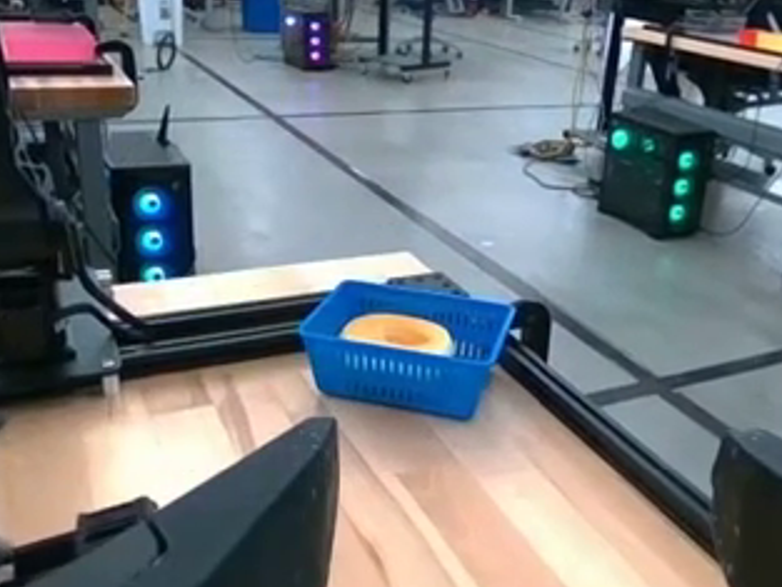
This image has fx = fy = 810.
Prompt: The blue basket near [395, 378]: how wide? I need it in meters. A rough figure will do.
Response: The blue basket near [395, 378]: about 0.15 meters.

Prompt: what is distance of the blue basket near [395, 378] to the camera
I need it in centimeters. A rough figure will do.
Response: 63 centimeters or so.

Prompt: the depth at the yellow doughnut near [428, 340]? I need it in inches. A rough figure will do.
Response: 26 inches or so.

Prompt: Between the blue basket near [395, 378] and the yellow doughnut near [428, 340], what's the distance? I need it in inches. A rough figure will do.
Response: Around 2 inches.

